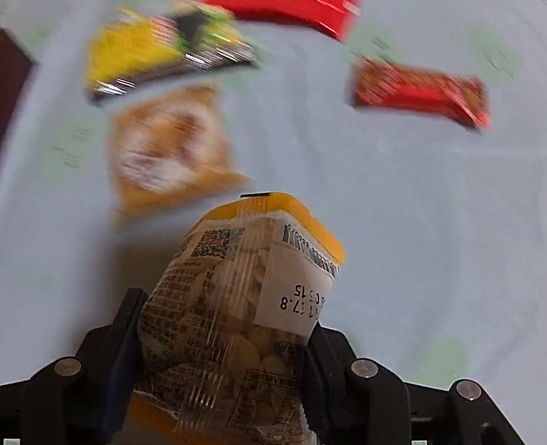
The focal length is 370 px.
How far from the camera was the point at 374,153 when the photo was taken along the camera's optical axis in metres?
0.18

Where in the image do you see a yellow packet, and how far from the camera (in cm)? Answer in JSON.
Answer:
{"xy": [158, 51], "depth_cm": 20.5}

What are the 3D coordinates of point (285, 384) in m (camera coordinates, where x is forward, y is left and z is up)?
(0.094, -0.005, -0.044)

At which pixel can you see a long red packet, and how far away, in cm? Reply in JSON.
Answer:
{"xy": [280, 4], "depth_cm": 22.3}

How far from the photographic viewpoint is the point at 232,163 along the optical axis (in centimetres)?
18.8

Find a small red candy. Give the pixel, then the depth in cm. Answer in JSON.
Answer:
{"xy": [419, 93], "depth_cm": 18.1}

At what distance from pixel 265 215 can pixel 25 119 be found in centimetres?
23.9

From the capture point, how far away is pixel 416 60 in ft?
0.67

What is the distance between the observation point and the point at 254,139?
0.630 feet

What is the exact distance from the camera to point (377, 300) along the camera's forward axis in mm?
152

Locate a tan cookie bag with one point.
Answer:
(170, 149)

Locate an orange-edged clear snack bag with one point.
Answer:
(247, 321)

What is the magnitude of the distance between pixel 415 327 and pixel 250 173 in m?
0.11

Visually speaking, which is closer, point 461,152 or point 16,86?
point 461,152

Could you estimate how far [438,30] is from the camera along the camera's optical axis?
0.21m

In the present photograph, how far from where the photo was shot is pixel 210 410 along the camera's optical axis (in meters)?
0.09

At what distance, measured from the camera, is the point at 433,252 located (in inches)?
6.19

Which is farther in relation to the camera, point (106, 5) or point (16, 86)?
point (106, 5)

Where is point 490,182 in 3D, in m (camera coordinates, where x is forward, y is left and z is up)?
(0.167, -0.116, 0.019)

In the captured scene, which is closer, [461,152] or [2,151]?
[461,152]

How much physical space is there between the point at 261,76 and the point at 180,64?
54mm

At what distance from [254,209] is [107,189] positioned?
0.388 feet

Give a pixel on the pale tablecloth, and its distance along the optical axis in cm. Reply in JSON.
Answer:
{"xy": [484, 202], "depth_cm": 16.3}
